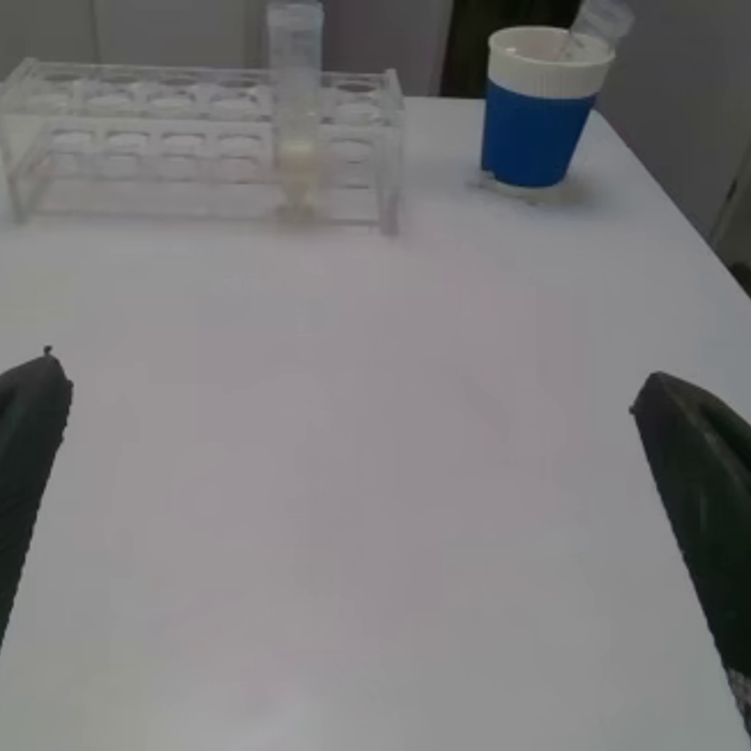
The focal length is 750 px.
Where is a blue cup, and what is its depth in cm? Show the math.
Position in the image: (542, 81)
Edge pixels: (487, 107), (588, 113)
Span in pixels = sqrt((588 - 487)^2 + (113 - 107)^2) = 101 px
Real span: about 6.3 cm
Depth = focal length * real span / span in pixels = 750 * 6.3 / 101 = 46.8 cm
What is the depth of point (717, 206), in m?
1.515
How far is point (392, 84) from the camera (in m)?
0.462
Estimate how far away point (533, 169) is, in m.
0.493
